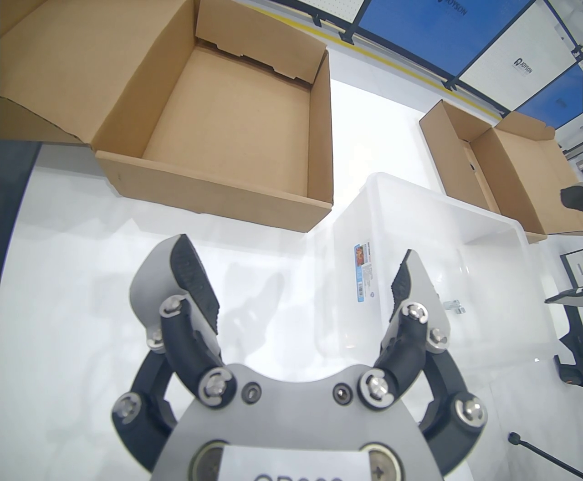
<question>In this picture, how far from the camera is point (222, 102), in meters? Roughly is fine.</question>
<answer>around 0.32 meters</answer>
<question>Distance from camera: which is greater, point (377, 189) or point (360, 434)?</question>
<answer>point (377, 189)</answer>
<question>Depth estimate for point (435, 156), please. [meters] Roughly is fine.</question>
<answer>around 0.46 meters</answer>
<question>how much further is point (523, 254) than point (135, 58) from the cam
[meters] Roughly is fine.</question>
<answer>around 0.08 meters</answer>
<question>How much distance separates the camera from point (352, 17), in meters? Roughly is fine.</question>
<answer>around 1.65 meters</answer>
